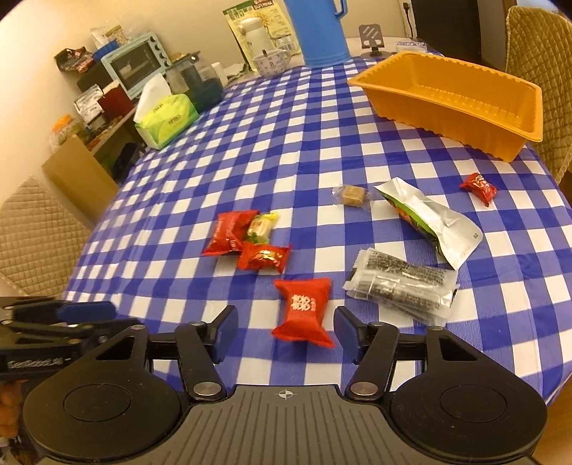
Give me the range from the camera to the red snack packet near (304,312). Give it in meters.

0.196 meters

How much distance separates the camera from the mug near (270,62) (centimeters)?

58.6 centimeters

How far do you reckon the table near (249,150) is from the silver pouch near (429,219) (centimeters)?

30.2 centimeters

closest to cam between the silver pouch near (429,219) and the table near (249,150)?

the silver pouch

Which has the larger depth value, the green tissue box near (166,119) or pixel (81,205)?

pixel (81,205)

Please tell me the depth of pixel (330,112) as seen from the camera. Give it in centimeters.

40.8 centimeters

